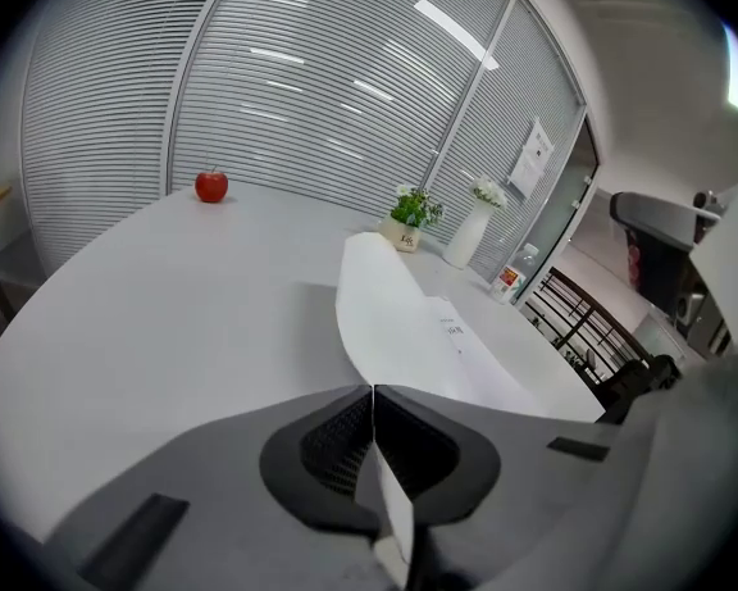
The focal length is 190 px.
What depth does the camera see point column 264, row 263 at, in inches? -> approximately 10.3 in
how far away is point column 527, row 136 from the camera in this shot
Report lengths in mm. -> approximately 772 mm
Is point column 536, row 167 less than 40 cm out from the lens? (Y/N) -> N
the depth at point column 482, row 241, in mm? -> approximately 1231 mm
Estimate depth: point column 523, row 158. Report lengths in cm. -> approximately 85.2 cm
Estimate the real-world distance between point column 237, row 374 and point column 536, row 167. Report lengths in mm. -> approximately 1751 mm
